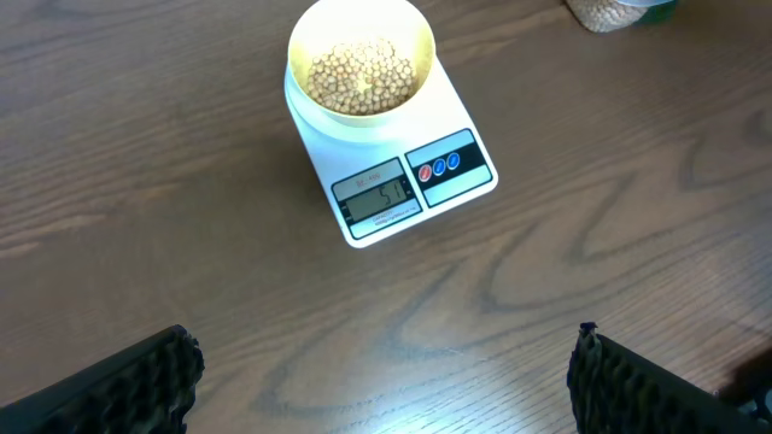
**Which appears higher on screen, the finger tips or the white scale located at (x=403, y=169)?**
The white scale located at (x=403, y=169).

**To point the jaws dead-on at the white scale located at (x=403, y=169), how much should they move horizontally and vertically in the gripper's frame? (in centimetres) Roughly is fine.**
Right 1 cm; down 5 cm.

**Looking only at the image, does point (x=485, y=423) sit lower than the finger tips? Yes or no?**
Yes.

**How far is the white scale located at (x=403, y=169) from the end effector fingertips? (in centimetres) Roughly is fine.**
About 27 cm.

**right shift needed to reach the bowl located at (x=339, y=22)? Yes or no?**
No.

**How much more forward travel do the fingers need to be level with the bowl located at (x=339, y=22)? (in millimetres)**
About 315 mm.

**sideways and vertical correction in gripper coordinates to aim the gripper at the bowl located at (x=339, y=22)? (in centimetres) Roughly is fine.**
Left 4 cm; up 8 cm.

